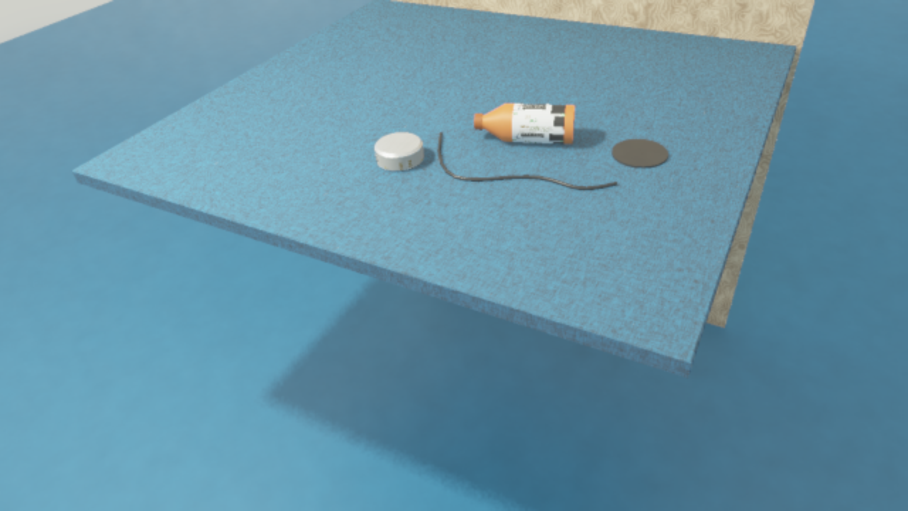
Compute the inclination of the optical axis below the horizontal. about 39 degrees
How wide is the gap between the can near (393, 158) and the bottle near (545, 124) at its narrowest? about 101 mm
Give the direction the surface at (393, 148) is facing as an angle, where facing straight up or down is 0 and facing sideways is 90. about 2 degrees
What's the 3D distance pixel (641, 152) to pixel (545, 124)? about 173 mm
